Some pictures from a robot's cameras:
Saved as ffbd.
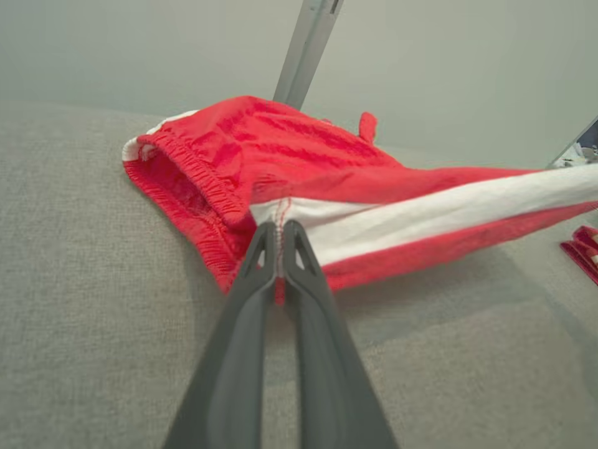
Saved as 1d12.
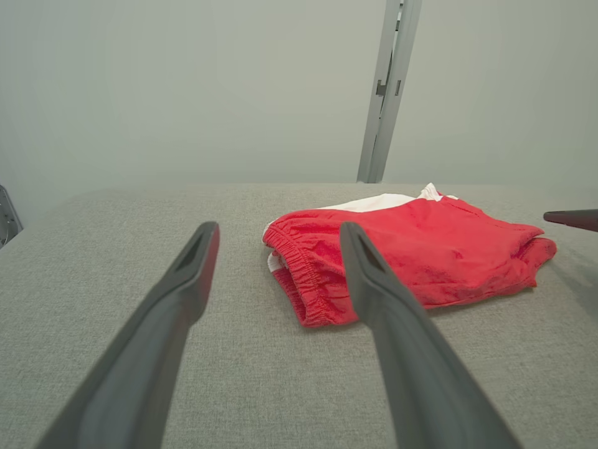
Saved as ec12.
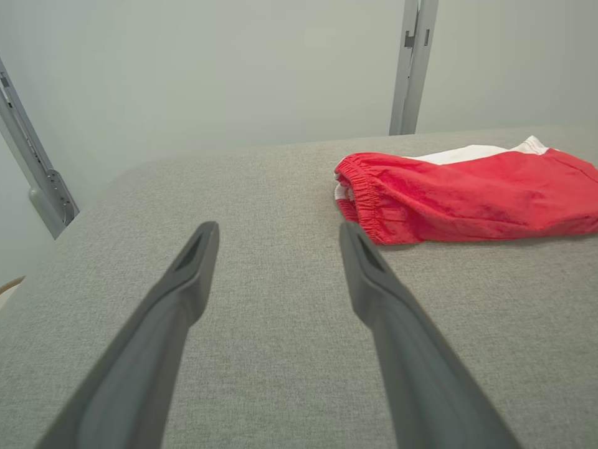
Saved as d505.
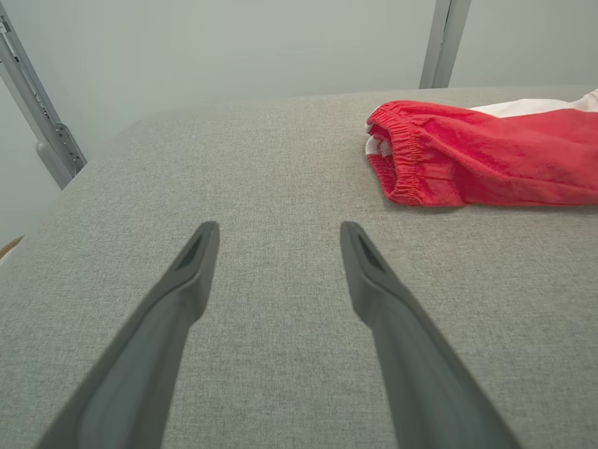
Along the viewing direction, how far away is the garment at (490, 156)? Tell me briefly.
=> It's roughly 24 centimetres from the lens.
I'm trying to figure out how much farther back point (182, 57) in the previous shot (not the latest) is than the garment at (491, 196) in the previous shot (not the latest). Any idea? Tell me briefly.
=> The gap is 39 centimetres.
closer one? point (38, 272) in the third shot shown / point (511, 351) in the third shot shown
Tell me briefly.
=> Should be point (511, 351) in the third shot shown.
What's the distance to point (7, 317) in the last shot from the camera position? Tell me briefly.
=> Looks like 21 centimetres.
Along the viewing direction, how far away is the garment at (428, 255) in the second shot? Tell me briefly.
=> Roughly 27 centimetres.
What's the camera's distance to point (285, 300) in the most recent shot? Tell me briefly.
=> Its depth is about 21 centimetres.
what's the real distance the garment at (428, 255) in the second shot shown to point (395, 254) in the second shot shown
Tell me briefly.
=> Just about 3 centimetres.
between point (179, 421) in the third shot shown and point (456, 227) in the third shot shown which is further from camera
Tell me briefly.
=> Point (456, 227) in the third shot shown is deeper.
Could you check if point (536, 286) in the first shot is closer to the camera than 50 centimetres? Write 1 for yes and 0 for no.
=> 1
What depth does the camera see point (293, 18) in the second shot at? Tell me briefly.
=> It's 63 centimetres away.
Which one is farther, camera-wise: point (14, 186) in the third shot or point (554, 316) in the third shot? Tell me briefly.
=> Point (14, 186) in the third shot, I'd say.
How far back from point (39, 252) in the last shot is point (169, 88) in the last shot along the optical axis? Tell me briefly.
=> My estimate is 47 centimetres.
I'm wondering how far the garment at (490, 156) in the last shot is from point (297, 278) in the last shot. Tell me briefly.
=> Straight line: 17 centimetres.
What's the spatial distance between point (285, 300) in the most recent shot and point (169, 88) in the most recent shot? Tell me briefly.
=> Around 72 centimetres, point to point.
